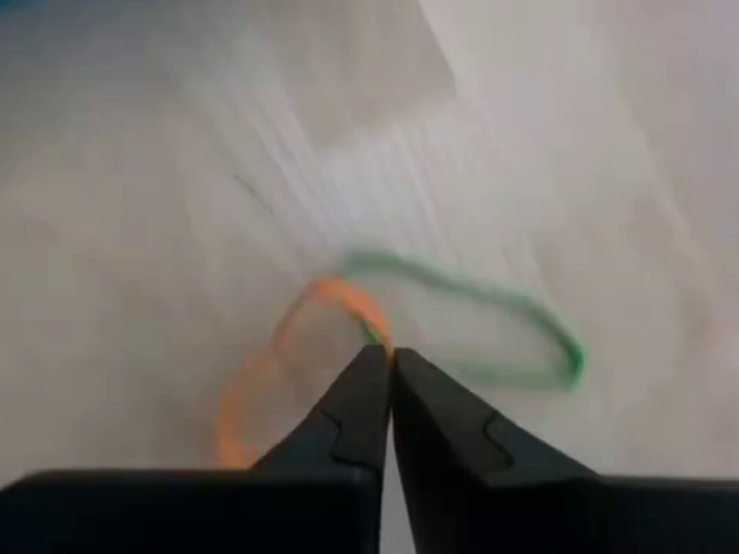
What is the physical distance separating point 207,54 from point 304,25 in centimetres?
3.0

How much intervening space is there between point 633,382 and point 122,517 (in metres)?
0.15

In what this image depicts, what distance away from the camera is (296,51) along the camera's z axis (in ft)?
0.49

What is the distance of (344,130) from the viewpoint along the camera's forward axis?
0.15m

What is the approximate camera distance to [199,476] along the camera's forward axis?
0.114ft

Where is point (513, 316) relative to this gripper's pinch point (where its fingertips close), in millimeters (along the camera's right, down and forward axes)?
(37, -8, 41)

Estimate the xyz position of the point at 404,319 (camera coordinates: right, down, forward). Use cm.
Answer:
(1.0, 1.2, 14.8)

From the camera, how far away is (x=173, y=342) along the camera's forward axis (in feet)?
0.47

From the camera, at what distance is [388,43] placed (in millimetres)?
151

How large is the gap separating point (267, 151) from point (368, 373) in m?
0.09

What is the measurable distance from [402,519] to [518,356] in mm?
58

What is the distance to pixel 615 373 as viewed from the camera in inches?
6.00

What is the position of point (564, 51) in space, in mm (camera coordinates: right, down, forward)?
(59, -69, 155)

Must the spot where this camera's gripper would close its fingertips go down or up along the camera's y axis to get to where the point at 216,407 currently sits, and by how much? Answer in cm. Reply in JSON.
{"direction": "down", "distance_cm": 1.8}

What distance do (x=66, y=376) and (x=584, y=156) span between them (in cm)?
16.7

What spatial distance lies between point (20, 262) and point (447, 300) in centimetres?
12.5

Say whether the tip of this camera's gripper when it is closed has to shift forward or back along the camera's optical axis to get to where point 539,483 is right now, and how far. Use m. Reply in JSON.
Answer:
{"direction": "back", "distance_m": 0.064}

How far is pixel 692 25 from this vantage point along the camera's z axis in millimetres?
159

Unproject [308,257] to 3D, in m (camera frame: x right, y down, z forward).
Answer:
(-0.018, -0.006, 0.147)

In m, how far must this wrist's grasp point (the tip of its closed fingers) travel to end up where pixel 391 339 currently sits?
0.04

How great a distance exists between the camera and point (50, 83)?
14.3 centimetres

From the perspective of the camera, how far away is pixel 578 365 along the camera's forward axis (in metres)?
0.15
